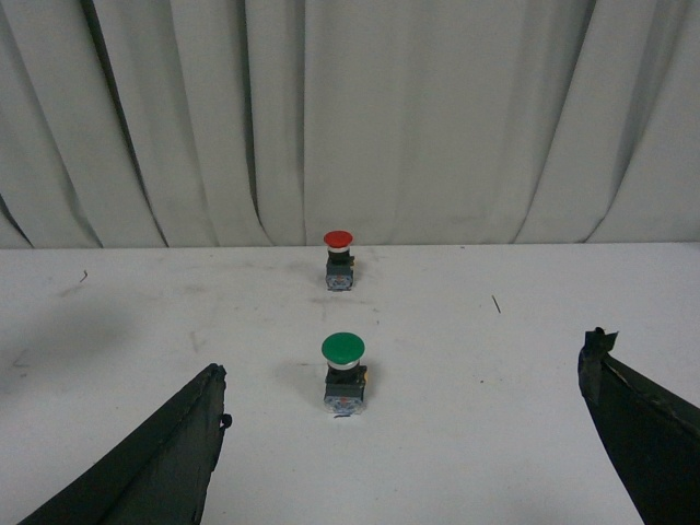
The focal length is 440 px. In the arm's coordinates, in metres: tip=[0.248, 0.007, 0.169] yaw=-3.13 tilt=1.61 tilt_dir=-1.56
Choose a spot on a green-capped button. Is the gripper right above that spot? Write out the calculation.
Green-capped button: pixel (343, 347)
Spot straight below the gripper: below the image
Gap right in the image ~ -0.017 m
Gap up in the image ~ 0.232 m
Image right, in the arm's axes = (cos(yaw), sin(yaw)) = (cos(-3.13), sin(-3.13)) = (-1.000, -0.012)
Image up, in the arm's axes = (-sin(yaw), cos(yaw)) = (0.012, -1.000)
Move = gap right * image right + gap up * image up = -0.017 * (-1.000, -0.012) + 0.232 * (0.012, -1.000) = (0.020, -0.232) m
New position = tip + move = (0.248, 0.007) + (0.020, -0.232) = (0.268, -0.225) m
Length of the move = sqrt(0.020**2 + (-0.232)**2) = 0.233 m
Lined up (within 0.02 m)? 0.233 >= 0.02, so no
